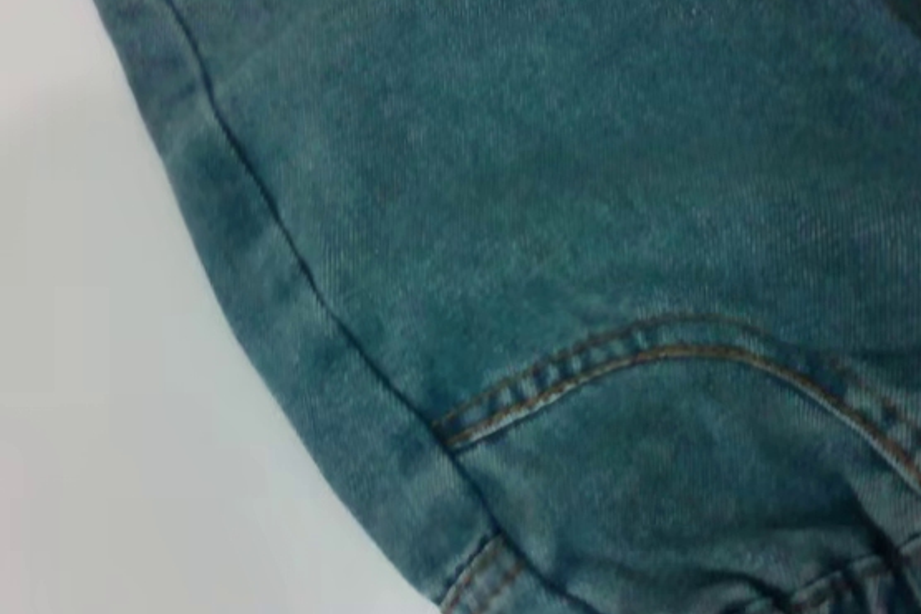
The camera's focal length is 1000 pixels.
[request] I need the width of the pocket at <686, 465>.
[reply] around 0.104 meters
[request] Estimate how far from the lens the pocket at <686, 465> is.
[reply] around 0.280 meters
